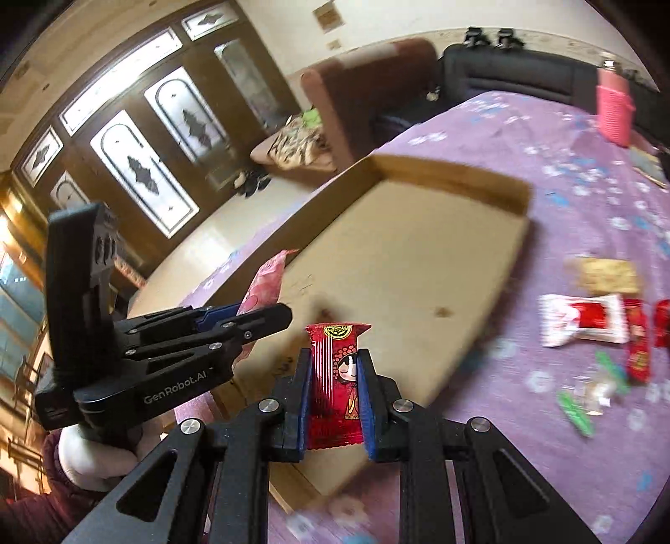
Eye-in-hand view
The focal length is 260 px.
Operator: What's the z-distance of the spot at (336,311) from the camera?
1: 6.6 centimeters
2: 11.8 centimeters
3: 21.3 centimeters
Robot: 3
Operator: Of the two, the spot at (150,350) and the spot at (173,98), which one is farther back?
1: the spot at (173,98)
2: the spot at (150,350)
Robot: 1
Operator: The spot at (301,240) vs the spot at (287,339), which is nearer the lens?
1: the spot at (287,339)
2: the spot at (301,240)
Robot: 1
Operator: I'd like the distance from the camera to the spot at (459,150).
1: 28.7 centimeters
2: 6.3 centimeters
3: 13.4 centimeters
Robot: 1
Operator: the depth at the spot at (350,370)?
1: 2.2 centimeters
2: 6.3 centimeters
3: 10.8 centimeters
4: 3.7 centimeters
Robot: 3
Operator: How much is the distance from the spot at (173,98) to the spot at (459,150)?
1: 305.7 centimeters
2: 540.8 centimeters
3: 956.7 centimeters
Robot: 1
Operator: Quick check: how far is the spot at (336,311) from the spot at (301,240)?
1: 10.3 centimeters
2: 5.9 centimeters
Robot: 1
